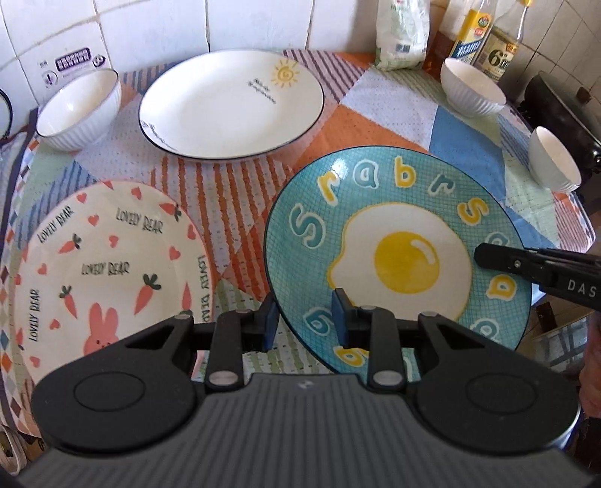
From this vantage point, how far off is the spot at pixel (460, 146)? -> 32.1 cm
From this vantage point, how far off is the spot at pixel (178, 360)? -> 7.1 cm
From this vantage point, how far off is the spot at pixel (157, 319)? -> 18.2 cm
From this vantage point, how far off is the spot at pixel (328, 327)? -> 14.5 cm
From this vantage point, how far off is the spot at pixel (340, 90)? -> 33.5 cm
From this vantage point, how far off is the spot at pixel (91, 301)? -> 17.7 cm
